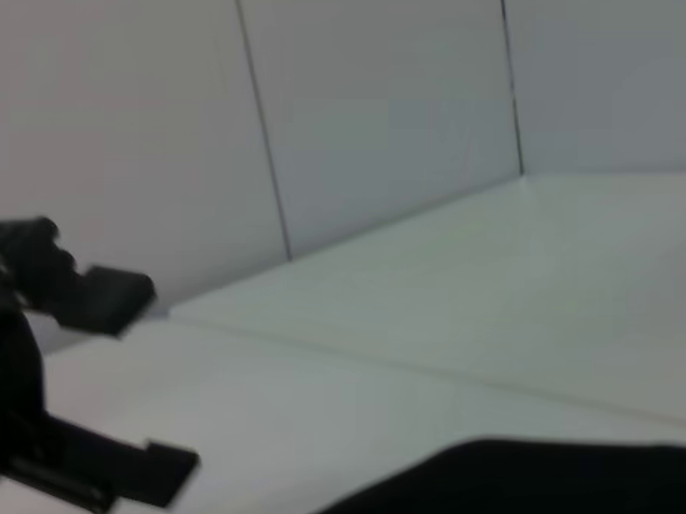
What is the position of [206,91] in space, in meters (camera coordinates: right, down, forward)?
(-0.136, -0.167, 0.916)

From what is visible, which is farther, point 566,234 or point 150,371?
point 566,234

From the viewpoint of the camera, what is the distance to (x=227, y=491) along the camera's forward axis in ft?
1.553

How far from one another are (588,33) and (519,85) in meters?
0.122

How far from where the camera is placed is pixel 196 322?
0.809m

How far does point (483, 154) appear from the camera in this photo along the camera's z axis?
1168 millimetres

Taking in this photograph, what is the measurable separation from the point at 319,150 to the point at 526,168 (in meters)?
0.343

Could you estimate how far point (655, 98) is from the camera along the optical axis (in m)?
1.054

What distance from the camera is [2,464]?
0.368 metres

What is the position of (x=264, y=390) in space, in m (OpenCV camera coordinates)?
(-0.053, 0.091, 0.612)

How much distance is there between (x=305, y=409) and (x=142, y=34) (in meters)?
0.463

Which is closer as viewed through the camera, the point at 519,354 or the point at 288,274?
the point at 519,354

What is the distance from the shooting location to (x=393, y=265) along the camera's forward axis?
2.892ft

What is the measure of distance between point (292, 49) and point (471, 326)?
1.441 feet

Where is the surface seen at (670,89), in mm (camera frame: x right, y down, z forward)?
(383, -196, 1038)

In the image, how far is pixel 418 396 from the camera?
21.62 inches

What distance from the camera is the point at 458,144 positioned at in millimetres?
1139

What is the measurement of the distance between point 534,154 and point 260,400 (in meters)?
0.718

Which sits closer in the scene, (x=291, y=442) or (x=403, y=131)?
(x=291, y=442)

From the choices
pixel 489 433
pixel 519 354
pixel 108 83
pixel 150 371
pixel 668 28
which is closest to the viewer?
pixel 489 433

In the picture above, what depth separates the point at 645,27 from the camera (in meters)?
1.036

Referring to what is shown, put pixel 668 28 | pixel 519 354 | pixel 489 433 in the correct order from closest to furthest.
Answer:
pixel 489 433 < pixel 519 354 < pixel 668 28

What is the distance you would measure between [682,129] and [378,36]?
373 mm
